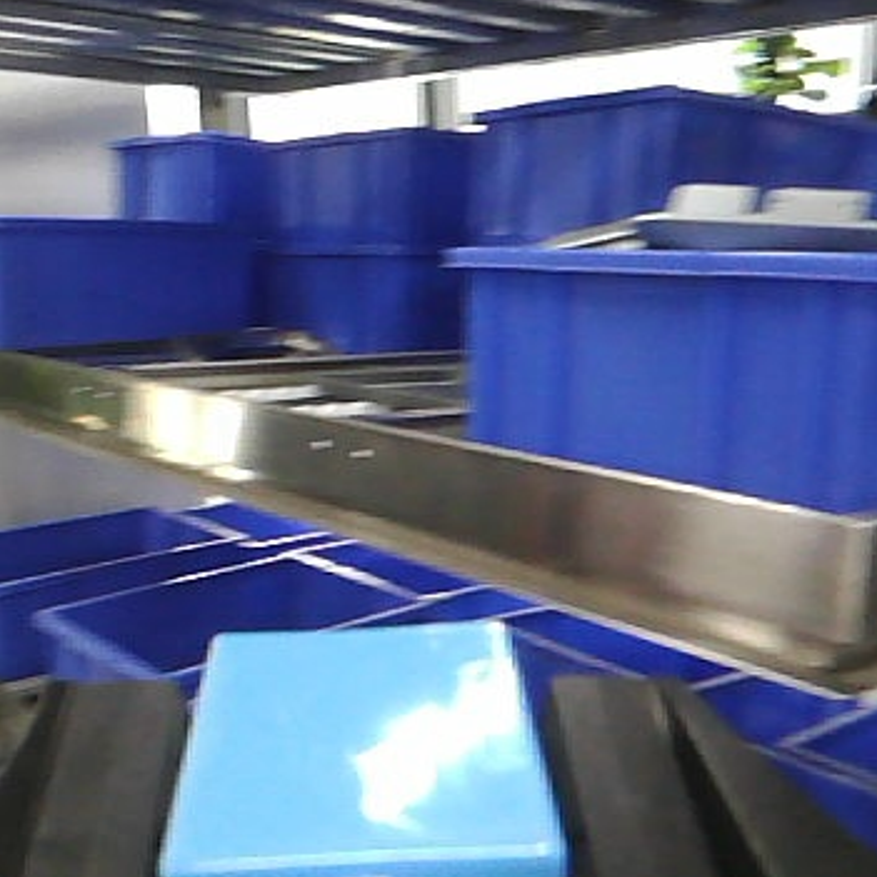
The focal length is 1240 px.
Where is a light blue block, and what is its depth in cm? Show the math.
Position in the image: (366, 863)
Edges: (166, 848), (563, 848)
Size in pixels = 563 - 166 = 397 px
True size: about 2.9 cm
Distance = focal length * true size / size in pixels = 1240 * 2.9 / 397 = 9.1 cm
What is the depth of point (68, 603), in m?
1.728
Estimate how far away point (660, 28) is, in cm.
174.0
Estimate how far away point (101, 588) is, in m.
1.692
